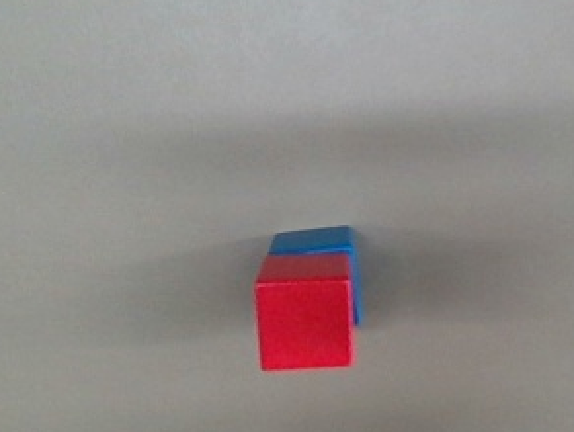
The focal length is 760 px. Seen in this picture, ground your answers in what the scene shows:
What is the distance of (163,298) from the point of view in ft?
1.62

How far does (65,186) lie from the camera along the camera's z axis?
1.584 ft

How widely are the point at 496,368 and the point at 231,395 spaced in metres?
0.18

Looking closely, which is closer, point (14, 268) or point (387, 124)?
point (387, 124)

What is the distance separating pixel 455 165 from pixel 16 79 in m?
0.27

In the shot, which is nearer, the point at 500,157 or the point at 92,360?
the point at 500,157

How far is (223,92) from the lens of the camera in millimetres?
462

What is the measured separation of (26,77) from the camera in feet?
1.54

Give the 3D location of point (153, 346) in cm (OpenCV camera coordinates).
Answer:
(-8.5, 8.4, 50.3)

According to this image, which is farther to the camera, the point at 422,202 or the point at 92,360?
the point at 92,360

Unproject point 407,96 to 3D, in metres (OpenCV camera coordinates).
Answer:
(0.074, -0.073, 0.454)

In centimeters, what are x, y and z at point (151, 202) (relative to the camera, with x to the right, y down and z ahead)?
(-8.3, -0.9, 48.1)

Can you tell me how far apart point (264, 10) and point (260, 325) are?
0.615 feet

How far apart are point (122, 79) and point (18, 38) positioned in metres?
0.07

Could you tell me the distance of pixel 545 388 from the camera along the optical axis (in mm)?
490

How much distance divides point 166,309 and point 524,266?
0.756 feet

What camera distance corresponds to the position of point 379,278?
481mm

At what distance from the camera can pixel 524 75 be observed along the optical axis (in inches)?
17.54

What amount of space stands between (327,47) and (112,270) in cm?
19.5

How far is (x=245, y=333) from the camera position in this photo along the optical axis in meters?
0.50

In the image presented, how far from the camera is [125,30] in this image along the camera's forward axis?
0.46 metres
